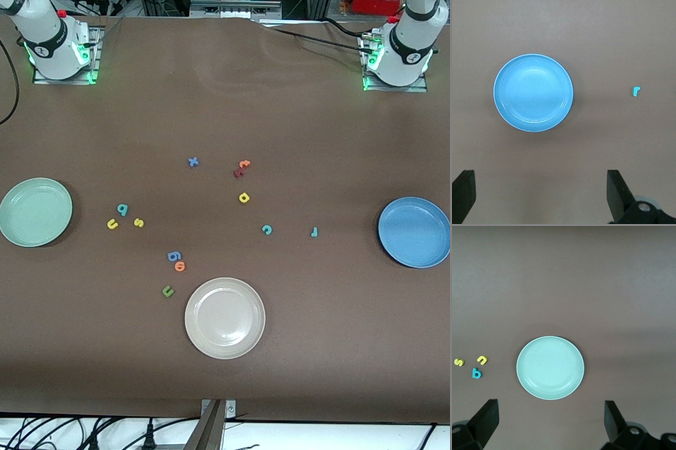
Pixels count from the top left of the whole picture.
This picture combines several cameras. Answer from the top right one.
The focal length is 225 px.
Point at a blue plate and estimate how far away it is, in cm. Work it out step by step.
Pixel: (533, 92)
Edges: (493, 93), (573, 93)
Apparent size = 573 - 493 = 80 px
True size ≈ 19.9 cm
Depth = focal length × true size / apparent size = 225 × 19.9 / 80 = 56.0 cm
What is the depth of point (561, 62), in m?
0.57
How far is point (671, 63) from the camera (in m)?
0.57
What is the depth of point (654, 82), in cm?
58.0
